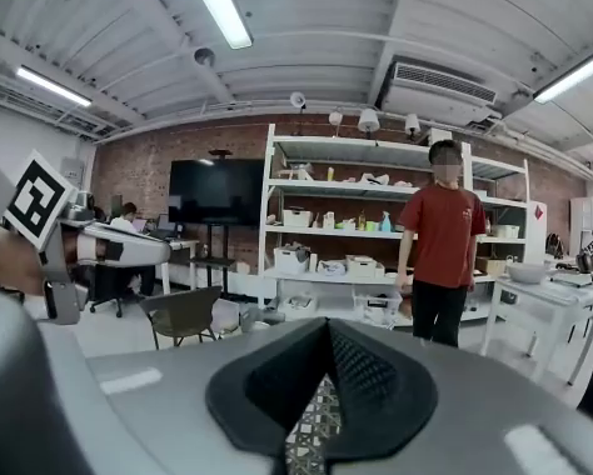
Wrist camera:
**the spot at (202, 228) further than 1m from cam
Yes or no?**
yes

**what is distance between the spot at (487, 238) and the spot at (183, 285)
Tell me briefly.**
approx 3.77m

**For the spot at (293, 165) and the spot at (239, 271), whose distance to the camera is larger? Answer in a sentence.**
The more distant is the spot at (239, 271).

